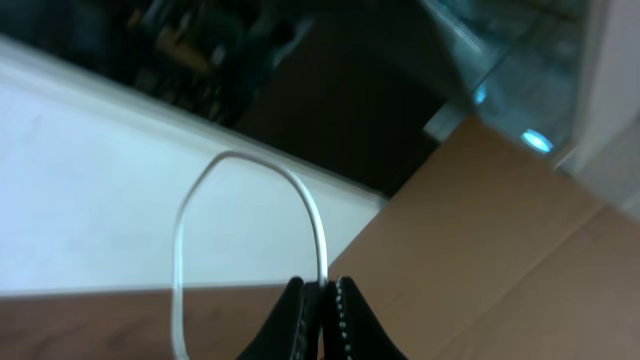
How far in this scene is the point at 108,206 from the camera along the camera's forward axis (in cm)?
50.8

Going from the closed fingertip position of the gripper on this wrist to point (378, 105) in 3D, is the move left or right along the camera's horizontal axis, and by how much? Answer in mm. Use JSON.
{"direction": "right", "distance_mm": 162}

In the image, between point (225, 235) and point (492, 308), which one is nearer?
point (225, 235)

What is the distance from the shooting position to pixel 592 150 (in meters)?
2.466

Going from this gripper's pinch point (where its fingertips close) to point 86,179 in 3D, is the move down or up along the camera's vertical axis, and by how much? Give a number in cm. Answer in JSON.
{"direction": "up", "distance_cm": 3.5}

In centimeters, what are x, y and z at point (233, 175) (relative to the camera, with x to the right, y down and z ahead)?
(-16.9, -0.9, 61.7)

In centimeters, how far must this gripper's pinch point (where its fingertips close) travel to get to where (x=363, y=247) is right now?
100.9

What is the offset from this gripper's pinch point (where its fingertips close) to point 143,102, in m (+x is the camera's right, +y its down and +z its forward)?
(-0.253, -0.144, 0.363)

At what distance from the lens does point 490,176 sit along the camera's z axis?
0.904 metres

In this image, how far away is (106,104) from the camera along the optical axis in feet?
1.370

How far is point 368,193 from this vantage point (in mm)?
1027

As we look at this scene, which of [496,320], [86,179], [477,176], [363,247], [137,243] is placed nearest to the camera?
[86,179]

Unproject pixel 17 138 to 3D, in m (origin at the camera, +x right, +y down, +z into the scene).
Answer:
(-0.365, -0.050, 0.385)

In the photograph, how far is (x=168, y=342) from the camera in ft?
2.048

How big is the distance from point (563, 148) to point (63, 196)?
266.5 cm

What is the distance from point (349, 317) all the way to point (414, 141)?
1072 mm

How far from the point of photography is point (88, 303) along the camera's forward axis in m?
0.580

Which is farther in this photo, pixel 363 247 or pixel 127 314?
pixel 363 247

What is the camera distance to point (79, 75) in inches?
15.36

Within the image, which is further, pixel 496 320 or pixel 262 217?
pixel 496 320

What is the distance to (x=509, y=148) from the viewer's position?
2.918 ft

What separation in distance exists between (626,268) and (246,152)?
33.99 inches

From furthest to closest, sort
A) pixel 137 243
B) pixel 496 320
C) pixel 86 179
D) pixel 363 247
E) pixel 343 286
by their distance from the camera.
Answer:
pixel 363 247, pixel 496 320, pixel 137 243, pixel 86 179, pixel 343 286

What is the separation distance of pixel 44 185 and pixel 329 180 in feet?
1.857

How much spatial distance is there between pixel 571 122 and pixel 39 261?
2.350 metres

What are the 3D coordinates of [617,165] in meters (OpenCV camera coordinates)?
(2.363, -0.119, 2.573)

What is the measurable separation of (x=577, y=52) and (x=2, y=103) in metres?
1.738
